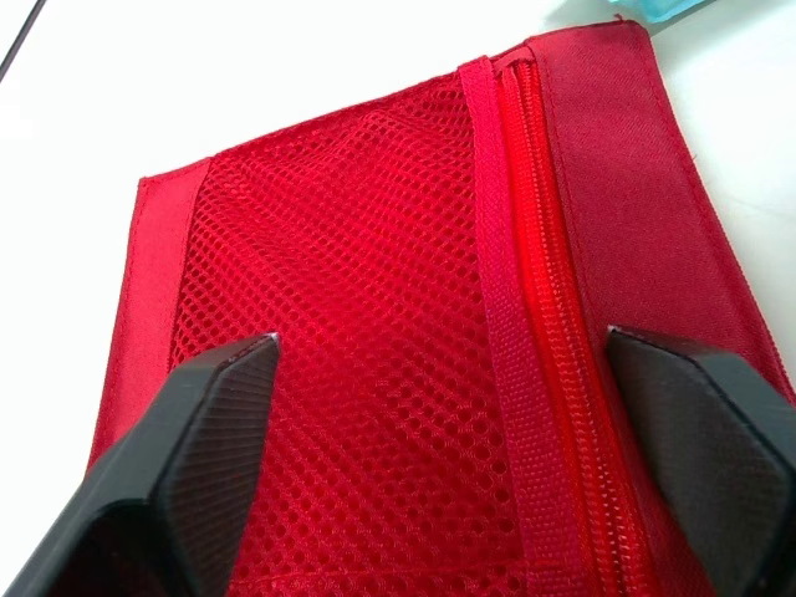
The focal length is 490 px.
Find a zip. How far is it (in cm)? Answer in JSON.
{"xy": [615, 550], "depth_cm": 7.8}
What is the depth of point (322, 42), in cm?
18.7
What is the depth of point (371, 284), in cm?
12.1
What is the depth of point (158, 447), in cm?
6.0
